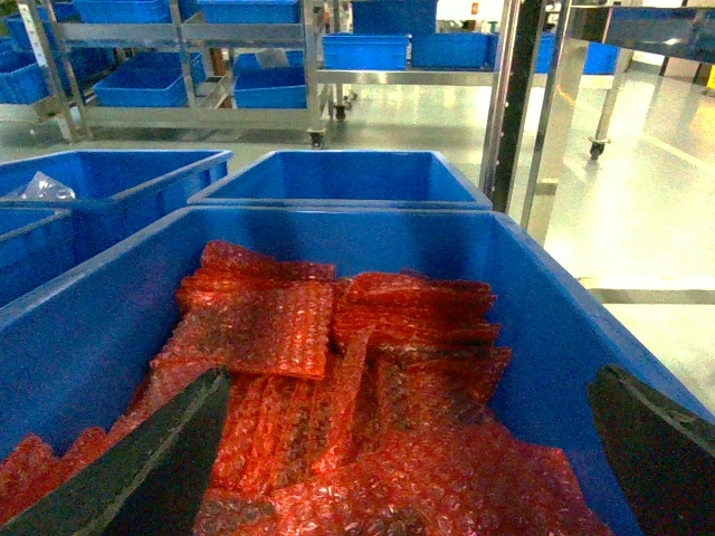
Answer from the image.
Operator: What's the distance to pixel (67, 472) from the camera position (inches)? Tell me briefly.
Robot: Roughly 8.6 inches from the viewpoint.
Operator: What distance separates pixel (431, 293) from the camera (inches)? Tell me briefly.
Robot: 16.0 inches from the camera.
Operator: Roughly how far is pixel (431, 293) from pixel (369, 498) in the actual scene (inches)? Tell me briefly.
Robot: ~8.5 inches
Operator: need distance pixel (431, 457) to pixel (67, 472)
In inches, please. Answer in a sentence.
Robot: I get 7.2 inches.
